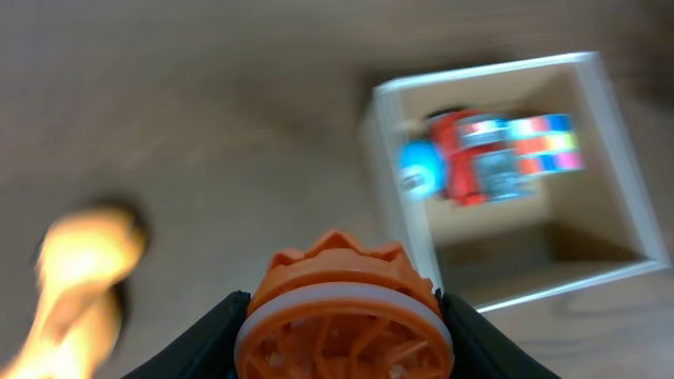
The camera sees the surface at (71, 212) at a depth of 13 inches.
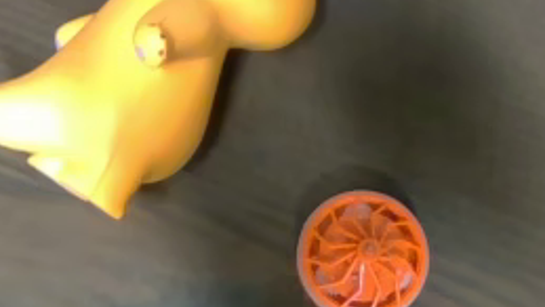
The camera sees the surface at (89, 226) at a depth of 11 inches.
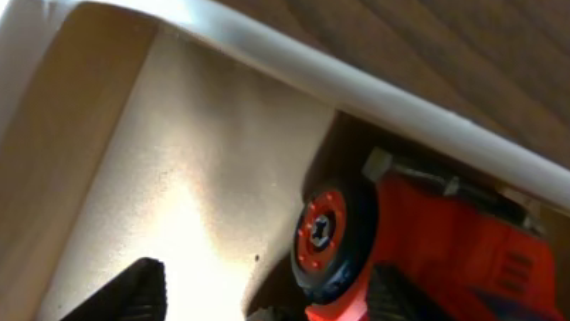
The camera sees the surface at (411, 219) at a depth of 4 inches.
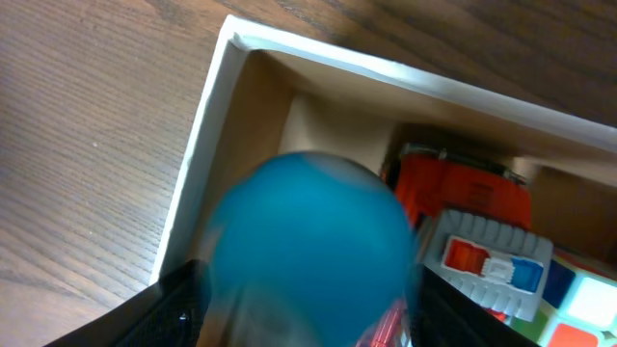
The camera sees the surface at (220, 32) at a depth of 6 inches.
